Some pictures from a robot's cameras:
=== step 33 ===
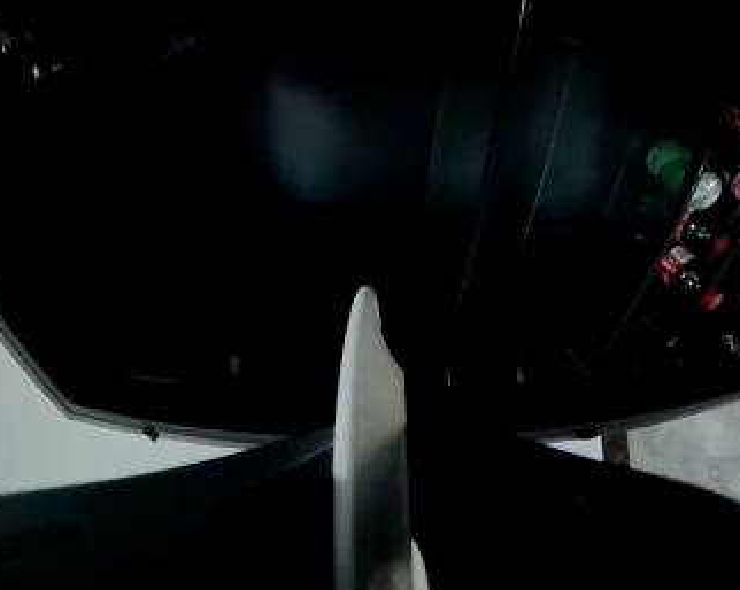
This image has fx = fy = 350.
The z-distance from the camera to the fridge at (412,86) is 359 mm.
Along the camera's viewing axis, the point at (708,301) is 345 mm out.
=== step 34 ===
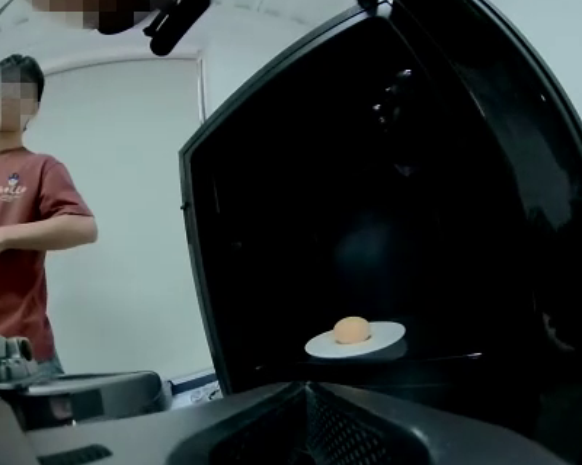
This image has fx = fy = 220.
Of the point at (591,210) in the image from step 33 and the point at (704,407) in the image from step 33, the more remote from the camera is the point at (591,210) in the image from step 33.
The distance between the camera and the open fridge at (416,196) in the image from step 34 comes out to 402 mm.
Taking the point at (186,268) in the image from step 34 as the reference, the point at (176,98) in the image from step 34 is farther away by 298 mm.
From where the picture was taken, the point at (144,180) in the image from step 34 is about 1065 mm away.
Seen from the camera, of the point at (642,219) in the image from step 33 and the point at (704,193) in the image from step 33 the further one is the point at (642,219) in the image from step 33.
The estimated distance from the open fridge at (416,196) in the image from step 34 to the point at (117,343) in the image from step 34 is 1186 mm.
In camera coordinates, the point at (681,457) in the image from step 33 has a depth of 639 mm.
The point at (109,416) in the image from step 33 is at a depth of 269 mm.
